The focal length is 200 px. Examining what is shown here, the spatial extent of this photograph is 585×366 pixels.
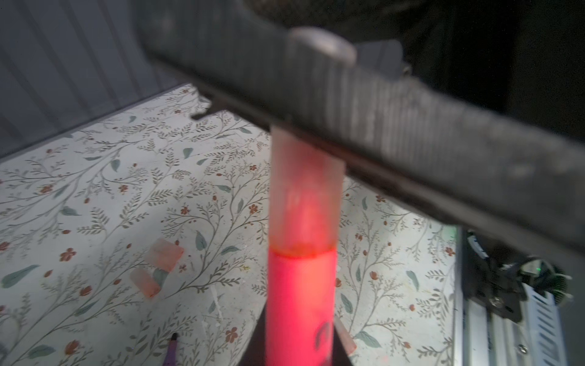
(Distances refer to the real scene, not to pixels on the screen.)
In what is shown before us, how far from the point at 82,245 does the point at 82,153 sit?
0.191 m

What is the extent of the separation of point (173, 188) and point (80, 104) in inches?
11.99

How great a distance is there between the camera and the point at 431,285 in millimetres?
296

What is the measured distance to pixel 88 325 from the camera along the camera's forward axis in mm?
224

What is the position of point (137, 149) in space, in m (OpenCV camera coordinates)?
(-0.298, -0.060, 0.394)

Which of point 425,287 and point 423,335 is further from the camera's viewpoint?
point 425,287

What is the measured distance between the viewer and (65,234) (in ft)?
0.921

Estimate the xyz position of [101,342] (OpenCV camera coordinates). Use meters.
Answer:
(-0.203, 0.157, 0.217)

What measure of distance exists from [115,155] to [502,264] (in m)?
0.668

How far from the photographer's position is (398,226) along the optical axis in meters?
0.353

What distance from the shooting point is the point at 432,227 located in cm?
36.0

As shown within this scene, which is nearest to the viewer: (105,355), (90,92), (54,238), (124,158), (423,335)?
(423,335)

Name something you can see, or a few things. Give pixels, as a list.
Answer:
- pink pen (299,301)
- see-through cap (305,196)

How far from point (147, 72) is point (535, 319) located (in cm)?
85.2

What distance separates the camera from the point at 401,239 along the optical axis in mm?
338

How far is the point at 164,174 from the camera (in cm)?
36.5

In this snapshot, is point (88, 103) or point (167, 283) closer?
point (167, 283)

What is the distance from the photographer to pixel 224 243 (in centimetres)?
30.0
